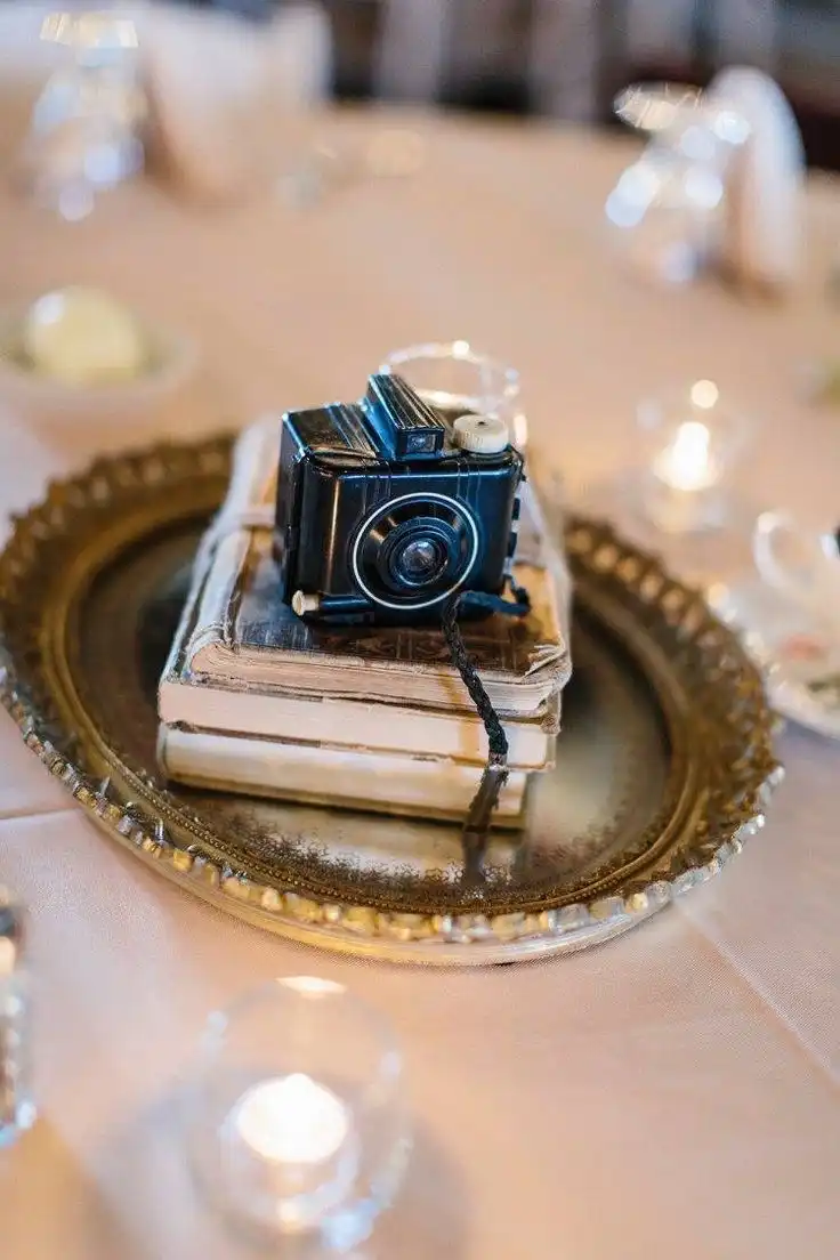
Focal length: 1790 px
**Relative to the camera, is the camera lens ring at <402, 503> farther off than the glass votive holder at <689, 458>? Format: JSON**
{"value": false}

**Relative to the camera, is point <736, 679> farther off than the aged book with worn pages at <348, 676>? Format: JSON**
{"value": true}

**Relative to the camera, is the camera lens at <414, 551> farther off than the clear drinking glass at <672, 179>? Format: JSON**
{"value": false}

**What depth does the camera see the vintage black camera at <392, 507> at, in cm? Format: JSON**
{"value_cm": 63.5}

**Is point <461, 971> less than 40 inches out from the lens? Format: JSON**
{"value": true}

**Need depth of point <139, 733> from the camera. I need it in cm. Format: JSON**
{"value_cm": 67.4}

